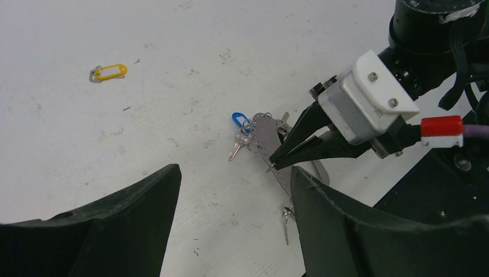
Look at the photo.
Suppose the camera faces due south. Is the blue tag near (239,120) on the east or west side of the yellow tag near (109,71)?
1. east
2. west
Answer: 2
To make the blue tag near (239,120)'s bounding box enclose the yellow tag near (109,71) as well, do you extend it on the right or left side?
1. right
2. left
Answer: 2
